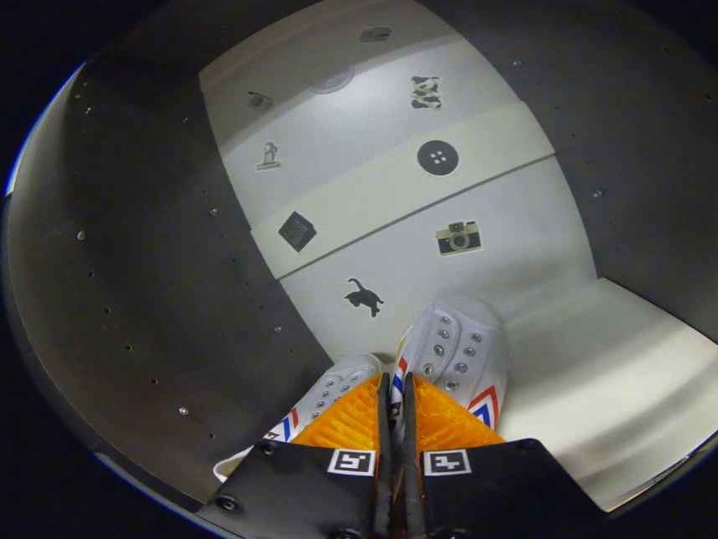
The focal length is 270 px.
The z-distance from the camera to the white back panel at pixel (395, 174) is 248mm.
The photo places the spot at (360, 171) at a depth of 257mm.
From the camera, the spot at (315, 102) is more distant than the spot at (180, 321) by 66mm.
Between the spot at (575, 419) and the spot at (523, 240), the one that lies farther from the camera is the spot at (523, 240).
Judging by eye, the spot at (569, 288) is 225mm from the camera.
